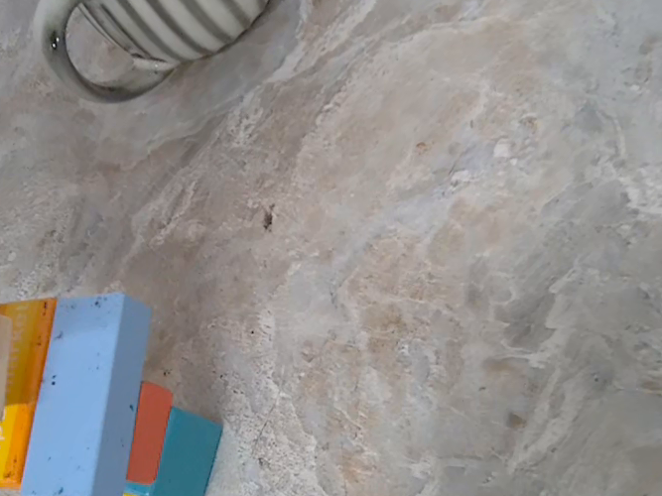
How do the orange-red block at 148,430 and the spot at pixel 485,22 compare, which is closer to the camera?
That's the orange-red block at 148,430.
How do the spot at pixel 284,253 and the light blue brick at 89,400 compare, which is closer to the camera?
That's the light blue brick at 89,400.
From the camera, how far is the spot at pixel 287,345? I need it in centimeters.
Approximately 25 centimeters.
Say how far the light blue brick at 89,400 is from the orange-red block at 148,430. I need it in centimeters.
Close to 2 centimeters.
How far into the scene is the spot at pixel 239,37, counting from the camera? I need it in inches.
I'd say 13 inches.
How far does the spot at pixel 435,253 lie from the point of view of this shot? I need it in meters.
0.24 meters, roughly.
